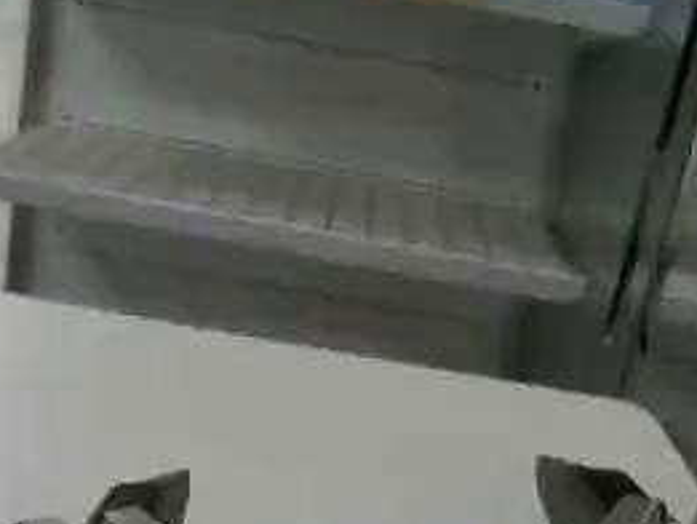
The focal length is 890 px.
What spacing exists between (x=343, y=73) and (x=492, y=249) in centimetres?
43.5

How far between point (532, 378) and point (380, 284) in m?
0.308

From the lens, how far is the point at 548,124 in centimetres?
151.4

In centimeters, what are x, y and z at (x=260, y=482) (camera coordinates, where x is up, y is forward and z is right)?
(-12.1, 48.0, -4.8)

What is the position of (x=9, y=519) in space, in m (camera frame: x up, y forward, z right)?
(-0.122, 0.411, -0.160)

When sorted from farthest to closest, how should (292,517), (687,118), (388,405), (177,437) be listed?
(687,118), (388,405), (177,437), (292,517)

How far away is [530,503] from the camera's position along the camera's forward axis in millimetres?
508

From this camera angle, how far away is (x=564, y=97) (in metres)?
1.499

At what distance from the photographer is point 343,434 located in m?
0.551

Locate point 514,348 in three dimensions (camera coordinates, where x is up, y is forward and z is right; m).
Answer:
(-0.156, 1.575, 0.295)

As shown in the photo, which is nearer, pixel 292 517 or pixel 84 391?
pixel 292 517

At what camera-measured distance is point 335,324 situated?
1586 mm

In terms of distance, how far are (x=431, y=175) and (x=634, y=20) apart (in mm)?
487

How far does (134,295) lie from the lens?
159.5cm

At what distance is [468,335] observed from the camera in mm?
1581

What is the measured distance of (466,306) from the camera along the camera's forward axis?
1.565 metres

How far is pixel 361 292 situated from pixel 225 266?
245 millimetres

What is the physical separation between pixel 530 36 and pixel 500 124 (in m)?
0.150

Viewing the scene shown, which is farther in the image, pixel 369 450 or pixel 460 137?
pixel 460 137

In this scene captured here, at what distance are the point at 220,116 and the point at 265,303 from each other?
0.335m

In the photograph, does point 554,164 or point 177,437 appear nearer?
point 177,437

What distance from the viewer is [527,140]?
1.524 metres

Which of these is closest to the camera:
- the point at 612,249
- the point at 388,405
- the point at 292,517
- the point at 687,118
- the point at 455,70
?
the point at 292,517
